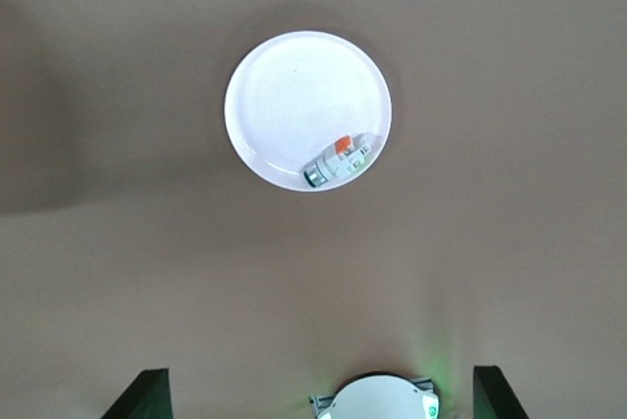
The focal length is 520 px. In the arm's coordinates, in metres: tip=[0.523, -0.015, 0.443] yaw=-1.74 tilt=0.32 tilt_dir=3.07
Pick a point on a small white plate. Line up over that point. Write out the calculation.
Small white plate: at (307, 88)
Spot straight below the gripper: (327, 73)
Offset right in the picture: about -0.023 m
Offset up in the picture: about -0.016 m
Picture right, in the arm's axes = (cos(yaw), sin(yaw)) = (cos(-1.74), sin(-1.74)) = (-0.168, -0.986)
Picture up, in the arm's axes = (-sin(yaw), cos(yaw)) = (0.986, -0.168)
Move = offset right * picture right + offset up * picture up = -0.023 * (-0.168, -0.986) + (-0.016) * (0.986, -0.168) = (-0.012, 0.025) m
Goal = tip + move = (0.523, -0.015) + (-0.012, 0.025) = (0.511, 0.010) m
Distance to move = sqrt((-0.012)^2 + 0.025^2) = 0.028 m
Already lined up (within 0.02 m)? 0.028 >= 0.02, so no
